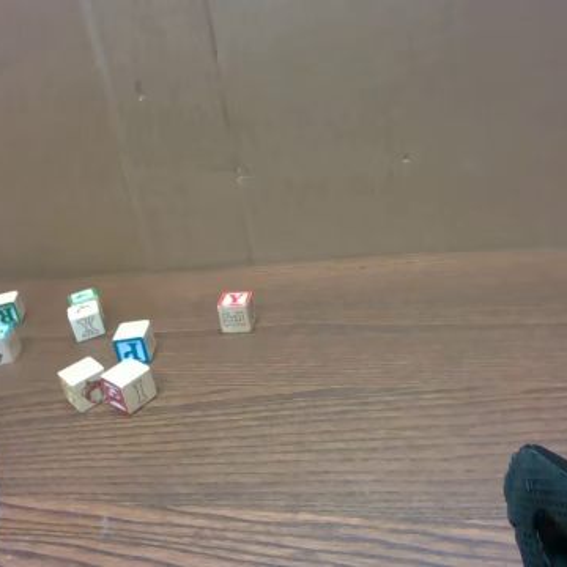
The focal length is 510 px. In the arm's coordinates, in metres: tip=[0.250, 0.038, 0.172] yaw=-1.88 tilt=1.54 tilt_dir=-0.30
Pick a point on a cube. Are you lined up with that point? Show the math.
Cube: pixel (129, 385)
Going straight down, the gripper lands: below the image
Offset right in the image ~ -0.136 m
Offset up in the image ~ 0.262 m
Image right, in the arm's axes = (cos(yaw), sin(yaw)) = (cos(-1.88), sin(-1.88)) = (-0.304, -0.953)
Image up, in the arm's axes = (-sin(yaw), cos(yaw)) = (0.953, -0.304)
Move = offset right * image right + offset up * image up = -0.136 * (-0.304, -0.953) + 0.262 * (0.953, -0.304) = (0.291, 0.050) m
Target = tip + move = (0.250, 0.038) + (0.291, 0.050) = (0.541, 0.088) m
Distance to move = sqrt(0.291**2 + 0.050**2) = 0.295 m
Lined up (within 0.02 m)? 0.295 >= 0.02, so no
